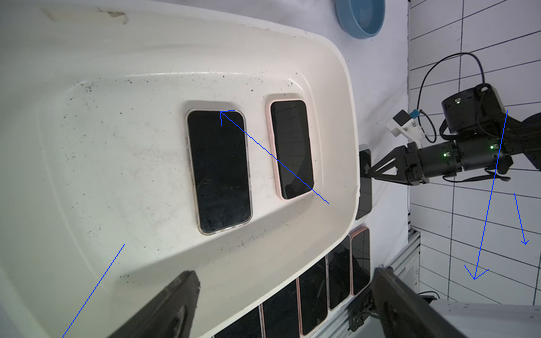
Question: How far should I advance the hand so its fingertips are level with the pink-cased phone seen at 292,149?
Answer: Still 227 millimeters.

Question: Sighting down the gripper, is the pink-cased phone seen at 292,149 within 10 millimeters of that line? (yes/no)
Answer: no

